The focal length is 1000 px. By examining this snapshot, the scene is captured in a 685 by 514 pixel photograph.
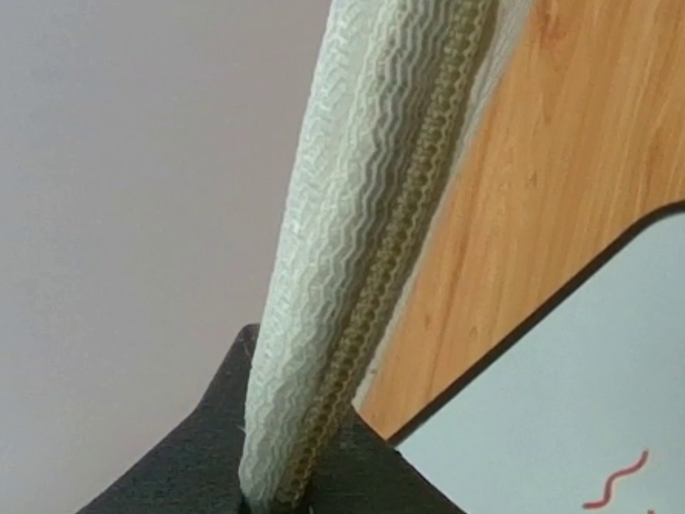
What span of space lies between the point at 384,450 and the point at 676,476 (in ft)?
0.71

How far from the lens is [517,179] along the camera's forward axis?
0.50 m

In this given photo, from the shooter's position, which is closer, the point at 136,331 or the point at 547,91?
the point at 547,91

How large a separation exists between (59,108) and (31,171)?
40 millimetres

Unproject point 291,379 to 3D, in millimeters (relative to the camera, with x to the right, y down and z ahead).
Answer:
(-5, 10, 86)

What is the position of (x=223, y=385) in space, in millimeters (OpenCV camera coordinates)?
(-14, 15, 118)

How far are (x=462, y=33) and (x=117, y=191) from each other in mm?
532

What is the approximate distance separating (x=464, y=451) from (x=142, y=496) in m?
0.27

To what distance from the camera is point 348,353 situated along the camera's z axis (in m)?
0.09

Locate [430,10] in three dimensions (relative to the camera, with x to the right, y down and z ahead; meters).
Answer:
(0.006, -0.019, 0.075)

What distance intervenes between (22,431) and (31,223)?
134 millimetres

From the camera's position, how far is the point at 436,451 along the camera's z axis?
13.86 inches

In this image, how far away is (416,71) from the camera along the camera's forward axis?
0.08m

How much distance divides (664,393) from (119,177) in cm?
37.0

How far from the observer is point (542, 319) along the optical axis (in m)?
0.36

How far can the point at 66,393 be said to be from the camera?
615 millimetres

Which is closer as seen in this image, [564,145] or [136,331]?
[564,145]

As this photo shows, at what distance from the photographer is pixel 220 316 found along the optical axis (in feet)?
2.10

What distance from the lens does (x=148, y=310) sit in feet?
2.02

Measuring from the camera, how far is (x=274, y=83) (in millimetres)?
609
